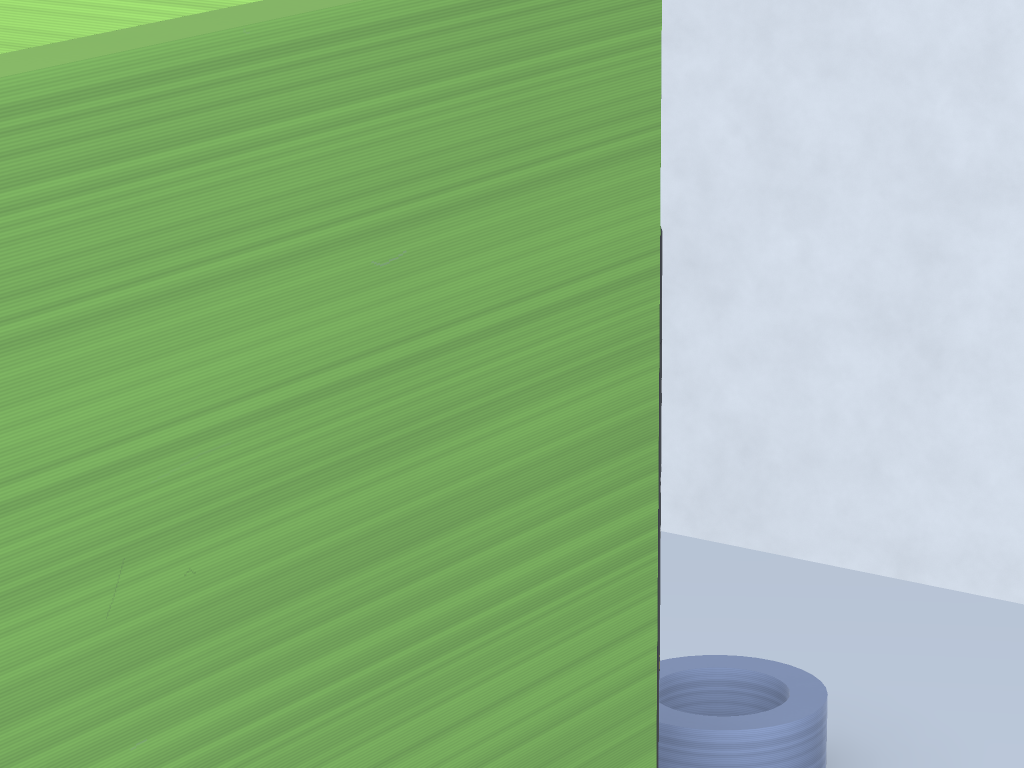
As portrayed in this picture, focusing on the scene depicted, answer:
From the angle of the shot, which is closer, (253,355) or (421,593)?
(253,355)

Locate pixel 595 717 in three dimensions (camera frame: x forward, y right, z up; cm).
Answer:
(52.8, 1.3, -5.3)

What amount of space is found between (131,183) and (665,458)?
2917 millimetres

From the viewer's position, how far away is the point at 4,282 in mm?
398

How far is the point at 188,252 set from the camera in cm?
42.6

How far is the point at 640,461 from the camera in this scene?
0.528 m

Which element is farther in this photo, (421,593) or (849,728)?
(849,728)

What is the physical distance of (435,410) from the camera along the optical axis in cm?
47.8

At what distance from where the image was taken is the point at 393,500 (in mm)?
473

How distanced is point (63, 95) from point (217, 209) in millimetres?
35

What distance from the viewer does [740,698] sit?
779 millimetres

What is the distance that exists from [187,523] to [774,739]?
330mm

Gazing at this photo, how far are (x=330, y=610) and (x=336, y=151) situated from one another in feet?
0.213

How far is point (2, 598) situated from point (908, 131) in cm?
277.8

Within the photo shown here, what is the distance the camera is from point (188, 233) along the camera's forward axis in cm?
42.6

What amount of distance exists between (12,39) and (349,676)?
0.527 feet

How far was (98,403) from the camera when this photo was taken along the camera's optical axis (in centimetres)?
41.6

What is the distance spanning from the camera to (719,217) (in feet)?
10.617

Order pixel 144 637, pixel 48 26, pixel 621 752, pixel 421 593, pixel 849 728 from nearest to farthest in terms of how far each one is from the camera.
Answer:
pixel 144 637
pixel 421 593
pixel 621 752
pixel 48 26
pixel 849 728

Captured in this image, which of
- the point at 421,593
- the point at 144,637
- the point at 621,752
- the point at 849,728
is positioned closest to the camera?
the point at 144,637

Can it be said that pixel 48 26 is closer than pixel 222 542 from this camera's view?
No

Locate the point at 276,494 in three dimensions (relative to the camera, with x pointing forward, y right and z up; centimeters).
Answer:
(44.9, -3.2, -1.5)

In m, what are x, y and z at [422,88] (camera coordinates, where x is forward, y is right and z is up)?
(0.464, -0.013, 0.041)
